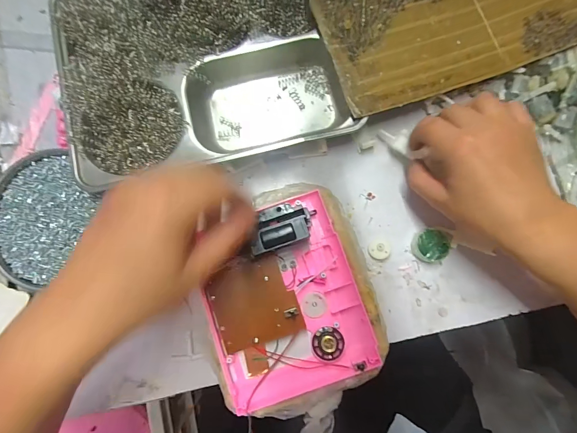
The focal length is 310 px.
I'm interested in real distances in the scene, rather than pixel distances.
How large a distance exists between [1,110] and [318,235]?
1.207ft

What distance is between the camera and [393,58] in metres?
0.303

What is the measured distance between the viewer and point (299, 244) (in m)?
0.297

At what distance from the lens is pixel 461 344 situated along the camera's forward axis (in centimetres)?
78.7

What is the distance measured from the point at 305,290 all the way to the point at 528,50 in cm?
33.2

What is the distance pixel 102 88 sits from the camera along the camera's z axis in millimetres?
289

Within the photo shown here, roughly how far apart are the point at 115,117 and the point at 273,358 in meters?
0.266

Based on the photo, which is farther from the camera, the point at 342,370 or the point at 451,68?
the point at 451,68

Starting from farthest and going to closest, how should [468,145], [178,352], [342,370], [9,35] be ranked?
[9,35] > [178,352] > [342,370] > [468,145]

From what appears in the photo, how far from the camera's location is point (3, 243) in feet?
1.025

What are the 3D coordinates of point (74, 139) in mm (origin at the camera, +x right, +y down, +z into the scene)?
(-200, -72, 293)

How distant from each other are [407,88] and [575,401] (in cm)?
64.3

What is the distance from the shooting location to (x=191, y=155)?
29.9cm

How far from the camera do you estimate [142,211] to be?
0.532ft

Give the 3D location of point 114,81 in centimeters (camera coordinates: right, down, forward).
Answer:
(-16.2, -12.5, 29.1)

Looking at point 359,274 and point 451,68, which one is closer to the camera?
point 359,274

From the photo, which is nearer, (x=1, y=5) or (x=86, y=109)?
(x=86, y=109)

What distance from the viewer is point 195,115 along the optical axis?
0.322 meters

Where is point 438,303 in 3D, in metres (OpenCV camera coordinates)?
(0.151, 0.087, 0.316)

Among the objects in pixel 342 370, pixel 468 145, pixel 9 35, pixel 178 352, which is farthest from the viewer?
pixel 9 35

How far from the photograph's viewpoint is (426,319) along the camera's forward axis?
315 millimetres

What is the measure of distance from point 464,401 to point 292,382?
0.777ft

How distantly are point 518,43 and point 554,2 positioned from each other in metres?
0.058
